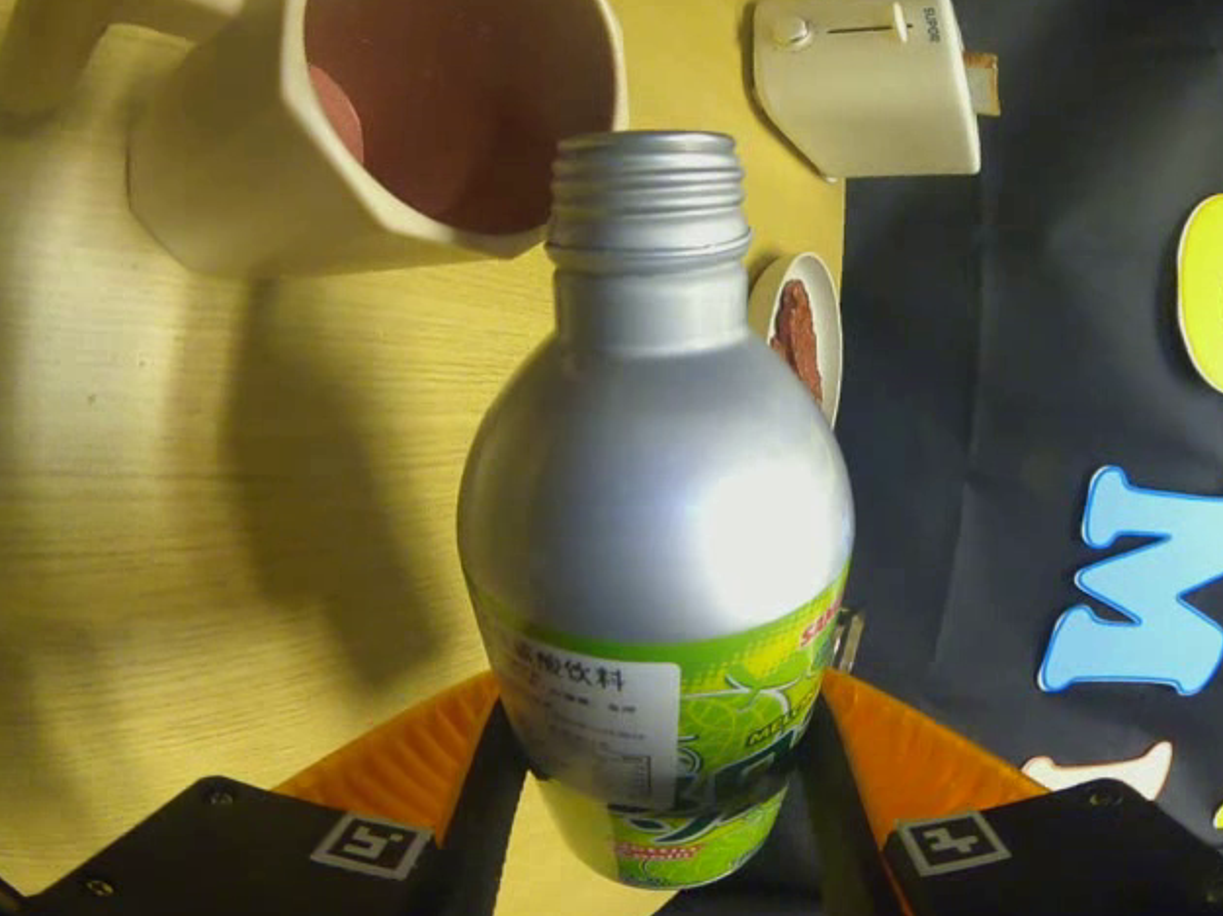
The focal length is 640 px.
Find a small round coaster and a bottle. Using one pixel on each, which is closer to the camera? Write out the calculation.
Small round coaster: at (803, 329), depth ≈ 58.8 cm
Bottle: at (655, 495), depth ≈ 7.8 cm
Depths: 7.8 < 58.8
Answer: bottle
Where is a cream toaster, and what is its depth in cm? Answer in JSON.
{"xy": [870, 81], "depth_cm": 41.5}
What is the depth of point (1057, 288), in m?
0.64
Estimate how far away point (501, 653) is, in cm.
9.6
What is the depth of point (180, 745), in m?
0.16
